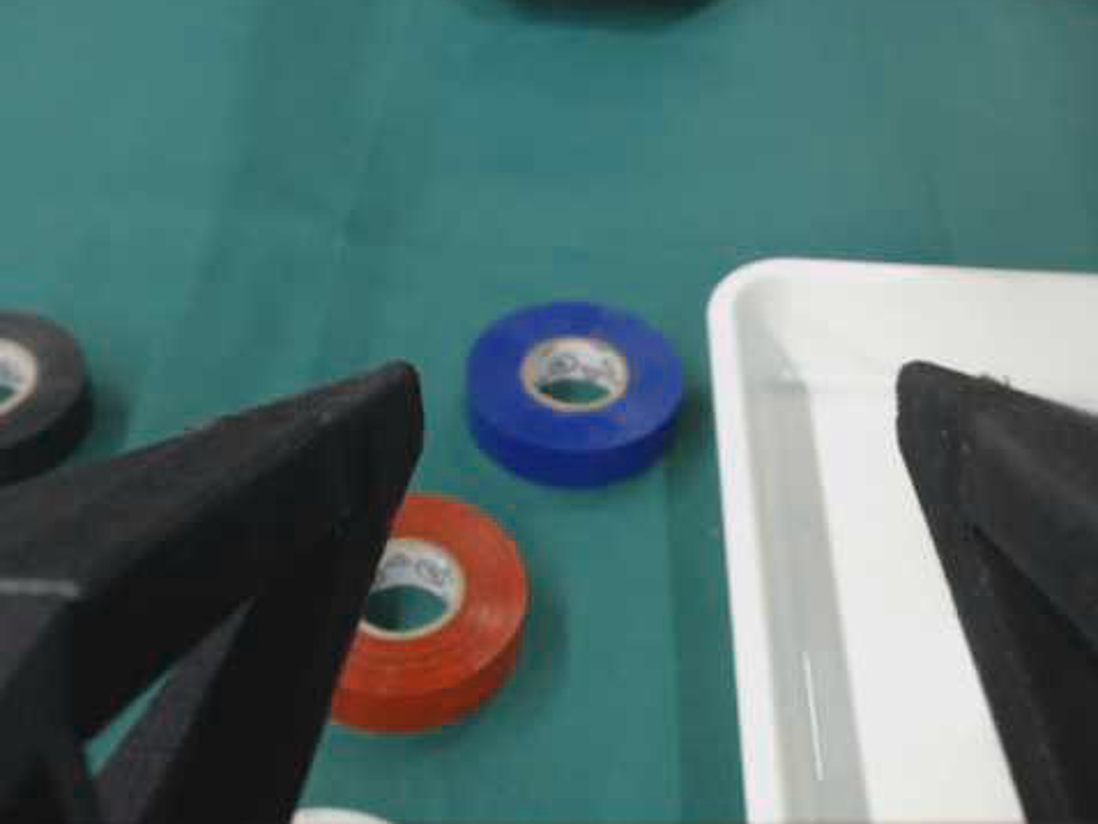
Input: How far should the jaws open to grab the tape seen at (574, 387), in meters? Leave out the unit.
Output: 0.070
Input: How far from the camera would you say the tape seen at (574, 387) is, in meters? Leave out the unit.
Output: 0.518
